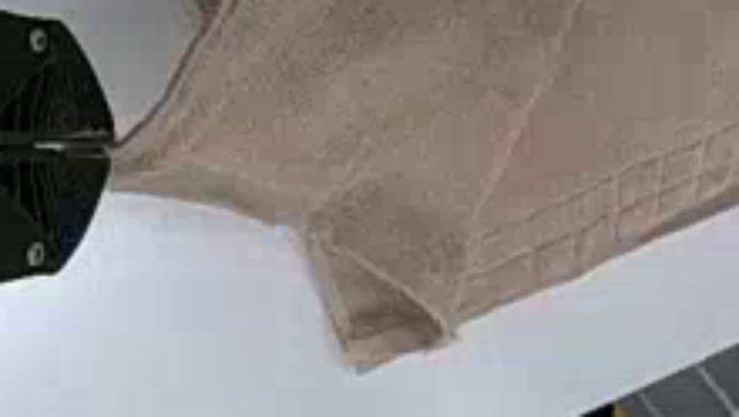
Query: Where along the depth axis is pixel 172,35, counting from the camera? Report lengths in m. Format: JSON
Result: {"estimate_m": 0.278}
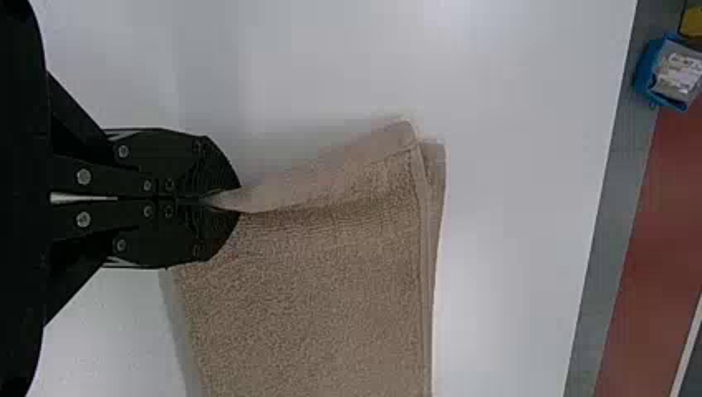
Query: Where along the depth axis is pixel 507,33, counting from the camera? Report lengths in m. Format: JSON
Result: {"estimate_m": 0.507}
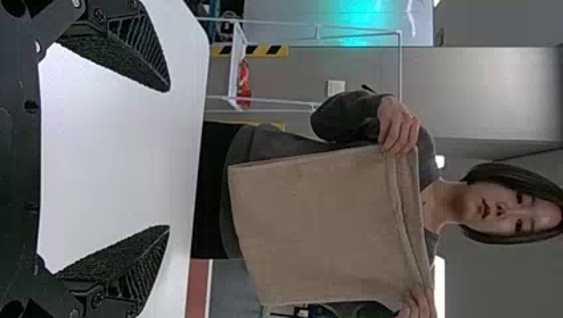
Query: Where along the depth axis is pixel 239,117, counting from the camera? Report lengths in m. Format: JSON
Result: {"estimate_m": 2.178}
